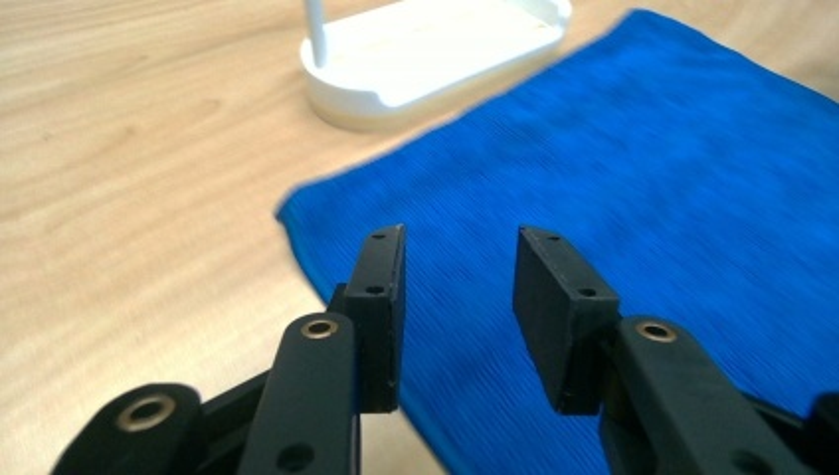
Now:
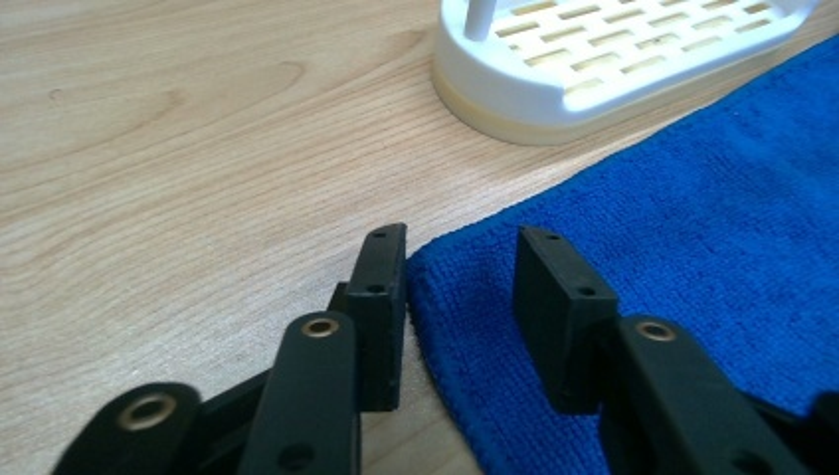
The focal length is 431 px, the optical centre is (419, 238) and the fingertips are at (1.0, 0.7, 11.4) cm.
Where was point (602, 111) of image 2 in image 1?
[418, 103]
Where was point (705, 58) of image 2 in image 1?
[493, 62]
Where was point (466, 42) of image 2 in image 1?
[314, 70]
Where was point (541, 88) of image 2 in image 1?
[362, 93]
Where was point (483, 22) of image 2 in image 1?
[322, 55]
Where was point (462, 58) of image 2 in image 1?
[312, 80]
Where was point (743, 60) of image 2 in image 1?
[521, 60]
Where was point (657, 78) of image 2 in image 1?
[457, 78]
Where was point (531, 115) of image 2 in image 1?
[364, 111]
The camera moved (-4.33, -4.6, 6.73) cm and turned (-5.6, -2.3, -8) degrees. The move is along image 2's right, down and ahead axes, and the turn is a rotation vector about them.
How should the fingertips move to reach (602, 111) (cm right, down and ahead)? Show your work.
Match in image 1: (418, 103)
Lens distortion: small
Without the rotation = (418, 103) rotated by (5.6, 2.3, 8) degrees = (458, 57)
Shift in x = 458 - 602 = -144 px
Pixels from centre = 458 - 419 = 39 px
Depth = (focal length * move right - pixels from centre * move ahead) / shift = (431 * (-4.33) - 39 * 6.73) / (-144) = (-1866.23 - 262.47) / (-144) = -2128.7 / (-144) = 14.8 cm
Right of the camera = (x - centre x) * depth / focal length = (602 - 419) * 14.8 / 431 = 6.3 cm
Down from the camera = (y - centre y) * depth / focal length = (111 - 238) * 14.8 / 431 = -4.4 cm
Offset = (right, down, depth) - fingertips = (6.3, -4.4, 14.8) - (1.0, 0.7, 11.4) = (5.3, -5.1, 3.4) cm
Between the fingers? no
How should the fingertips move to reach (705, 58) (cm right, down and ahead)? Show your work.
Match in image 1: (493, 62)
Lens distortion: small
Without the rotation = (493, 62) rotated by (5.6, 2.3, 8) degrees = (543, 23)
Shift in x = 543 - 705 = -162 px
Pixels from centre = 543 - 419 = 124 px
Depth = (focal length * move right - pixels from centre * move ahead) / shift = (431 * (-4.33) - 124 * 6.73) / (-162) = (-1866.23 - 834.52) / (-162) = -2700.75 / (-162) = 16.7 cm
Right of the camera = (x - centre x) * depth / focal length = (705 - 419) * 16.7 / 431 = 11.1 cm
Down from the camera = (y - centre y) * depth / focal length = (58 - 238) * 16.7 / 431 = -7.0 cm
Offset = (right, down, depth) - fingertips = (11.1, -7.0, 16.7) - (1.0, 0.7, 11.4) = (10.1, -7.7, 5.3) cm
Between the fingers? no
